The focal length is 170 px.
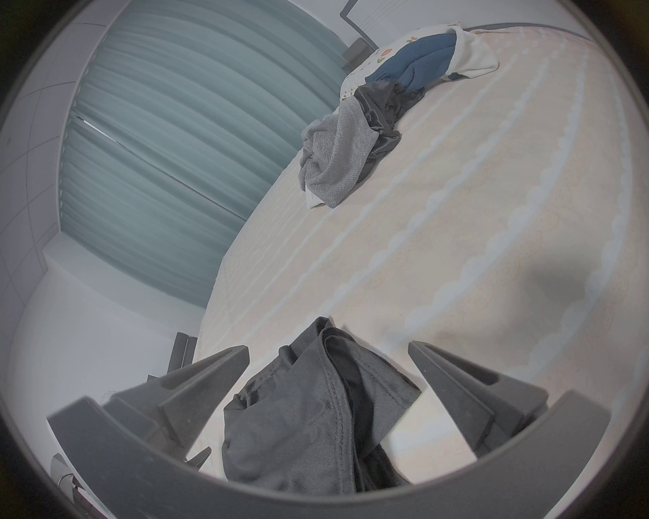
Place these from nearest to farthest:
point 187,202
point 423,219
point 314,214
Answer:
point 423,219
point 314,214
point 187,202

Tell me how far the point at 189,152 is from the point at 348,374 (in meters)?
1.720

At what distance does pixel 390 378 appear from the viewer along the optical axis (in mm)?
110

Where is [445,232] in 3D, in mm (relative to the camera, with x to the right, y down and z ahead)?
(106, -24, 134)

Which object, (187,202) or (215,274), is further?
(215,274)

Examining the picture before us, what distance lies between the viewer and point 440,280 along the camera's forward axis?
0.403 feet

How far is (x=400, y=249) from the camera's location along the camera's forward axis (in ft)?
0.537

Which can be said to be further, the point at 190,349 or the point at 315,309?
the point at 190,349

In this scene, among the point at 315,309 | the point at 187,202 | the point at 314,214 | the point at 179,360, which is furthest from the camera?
the point at 179,360

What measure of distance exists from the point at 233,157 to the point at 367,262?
148.6 centimetres

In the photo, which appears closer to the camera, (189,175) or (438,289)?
(438,289)

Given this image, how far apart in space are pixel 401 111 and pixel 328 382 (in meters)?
0.451

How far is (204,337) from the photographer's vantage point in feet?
2.280

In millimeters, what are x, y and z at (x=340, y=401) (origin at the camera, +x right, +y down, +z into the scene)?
(13, 112, 115)

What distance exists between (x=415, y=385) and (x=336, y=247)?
7.33 inches

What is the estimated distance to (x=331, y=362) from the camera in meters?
0.135

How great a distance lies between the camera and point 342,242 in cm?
23.7

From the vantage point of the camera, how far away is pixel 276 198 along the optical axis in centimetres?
74.8

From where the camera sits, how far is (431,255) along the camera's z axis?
13.7 centimetres

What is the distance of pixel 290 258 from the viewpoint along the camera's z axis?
13.39 inches

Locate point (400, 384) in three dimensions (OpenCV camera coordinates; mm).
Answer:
(54, 89, 103)

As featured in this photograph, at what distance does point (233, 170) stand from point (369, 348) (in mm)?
1565

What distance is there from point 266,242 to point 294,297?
0.308 m
